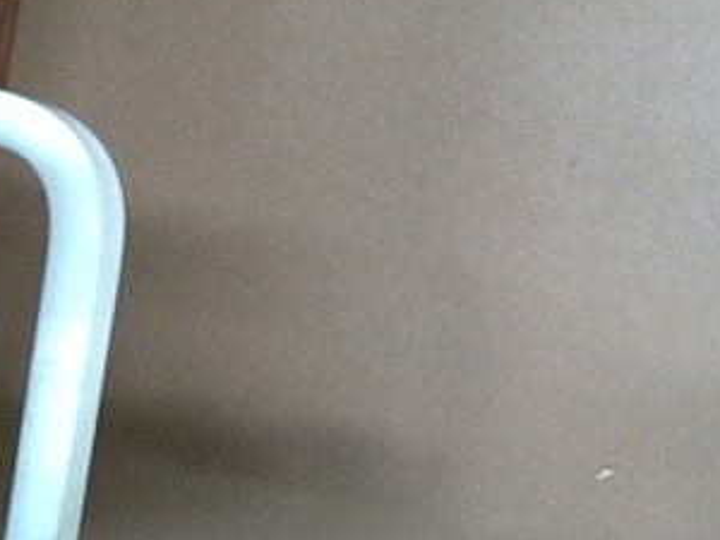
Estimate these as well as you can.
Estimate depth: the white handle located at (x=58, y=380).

That's 12.7 cm.

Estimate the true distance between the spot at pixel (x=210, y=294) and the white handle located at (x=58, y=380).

About 15.2 cm, straight-line.

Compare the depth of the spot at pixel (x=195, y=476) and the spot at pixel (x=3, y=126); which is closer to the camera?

The spot at pixel (x=3, y=126), by the look of it.

